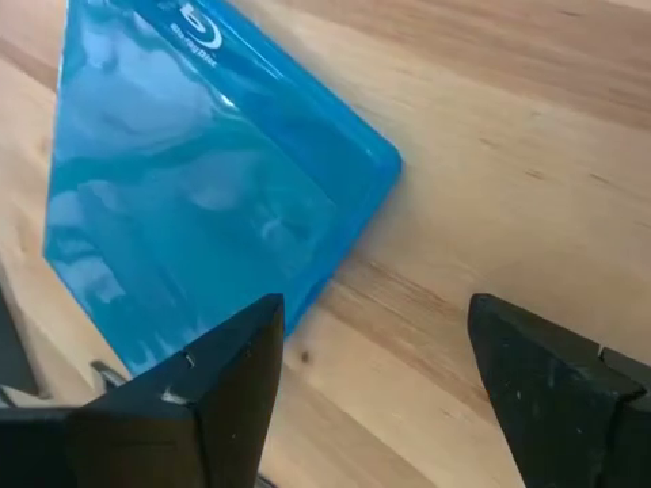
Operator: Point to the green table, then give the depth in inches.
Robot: Not visible
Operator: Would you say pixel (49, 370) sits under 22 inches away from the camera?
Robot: Yes
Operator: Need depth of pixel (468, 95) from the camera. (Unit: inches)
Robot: 3.8
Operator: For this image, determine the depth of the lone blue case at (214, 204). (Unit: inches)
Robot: 5.5
